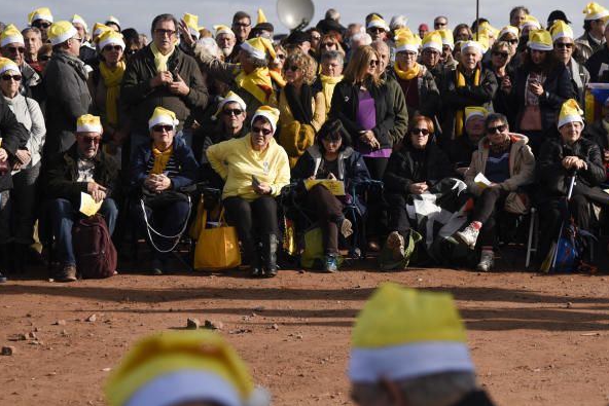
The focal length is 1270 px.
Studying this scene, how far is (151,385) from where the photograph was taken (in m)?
2.55

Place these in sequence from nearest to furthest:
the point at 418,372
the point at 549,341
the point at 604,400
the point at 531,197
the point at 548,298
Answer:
the point at 418,372
the point at 604,400
the point at 549,341
the point at 548,298
the point at 531,197

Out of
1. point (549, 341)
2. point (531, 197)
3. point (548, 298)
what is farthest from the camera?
point (531, 197)

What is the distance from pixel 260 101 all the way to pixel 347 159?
4.02ft

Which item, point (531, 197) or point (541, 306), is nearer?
point (541, 306)

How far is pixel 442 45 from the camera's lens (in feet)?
59.0

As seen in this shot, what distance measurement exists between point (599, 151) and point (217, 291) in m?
4.74

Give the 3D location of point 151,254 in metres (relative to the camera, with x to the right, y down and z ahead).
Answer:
(-1.66, 0.56, 13.72)

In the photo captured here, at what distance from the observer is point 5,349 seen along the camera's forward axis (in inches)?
380

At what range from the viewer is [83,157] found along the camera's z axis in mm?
13538

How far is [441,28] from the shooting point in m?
23.7

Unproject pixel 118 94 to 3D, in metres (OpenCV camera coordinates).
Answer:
(-2.13, -1.25, 14.55)

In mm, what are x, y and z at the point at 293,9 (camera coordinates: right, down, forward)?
(-199, -3572, 23442)

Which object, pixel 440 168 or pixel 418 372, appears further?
pixel 440 168

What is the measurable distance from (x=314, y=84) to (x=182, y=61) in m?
1.55

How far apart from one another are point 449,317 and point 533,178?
11.2 meters

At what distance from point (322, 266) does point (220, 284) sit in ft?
4.61

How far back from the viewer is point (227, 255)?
44.9 ft

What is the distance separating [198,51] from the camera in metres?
16.1

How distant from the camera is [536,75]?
15.2m

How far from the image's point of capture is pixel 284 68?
14.7 m

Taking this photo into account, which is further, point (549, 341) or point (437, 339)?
point (549, 341)

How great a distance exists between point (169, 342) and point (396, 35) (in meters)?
13.9
